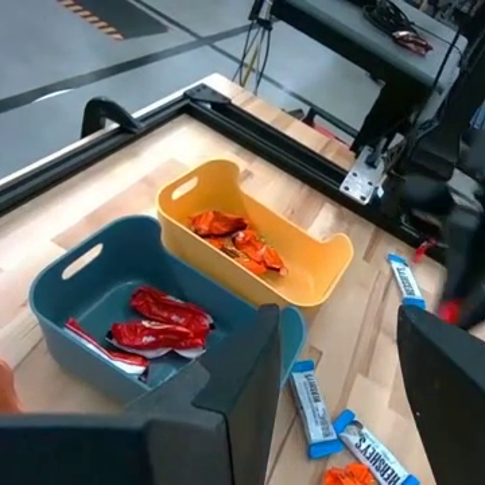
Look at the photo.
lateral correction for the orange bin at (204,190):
left
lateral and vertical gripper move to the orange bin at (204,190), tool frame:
128 mm left / 59 mm down
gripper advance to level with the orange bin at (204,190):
415 mm
